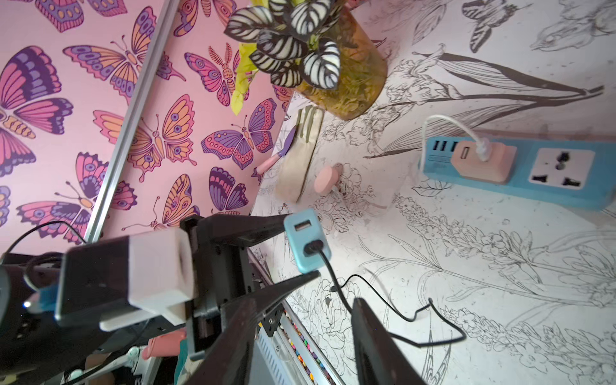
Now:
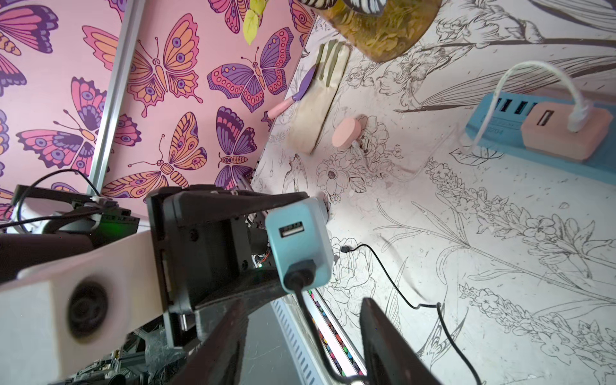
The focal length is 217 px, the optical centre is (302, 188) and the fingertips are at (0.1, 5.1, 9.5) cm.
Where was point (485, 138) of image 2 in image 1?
[435, 172]
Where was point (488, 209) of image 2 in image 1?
[450, 232]
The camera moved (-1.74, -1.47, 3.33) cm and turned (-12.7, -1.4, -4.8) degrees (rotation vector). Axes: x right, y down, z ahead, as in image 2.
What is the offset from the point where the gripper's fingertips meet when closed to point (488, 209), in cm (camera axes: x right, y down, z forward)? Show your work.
Same point in image 1: (450, 232)
Lens distortion: small
Without the rotation = (450, 232) rotated by (12.7, 1.4, 4.8) degrees = (452, 196)
Shift in x = 452 − 488 = -36 px
Pixels from centre = 452 − 302 = 150 px
Depth = (focal length × move right − pixels from centre × move ahead) / shift = (217 × (-1.74) − 150 × 3.33) / (-36) = (-377.58 − 499.5) / (-36) = -877.08 / (-36) = 24.4 cm
Right of the camera ≈ 21.0 cm
Down from the camera ≈ 2.2 cm
From the fingertips = (right, down, depth) − fingertips = (21.0, 2.2, 24.4) − (0.1, 5.1, 9.5) = (20.9, -2.9, 14.9) cm
Between the fingers? no
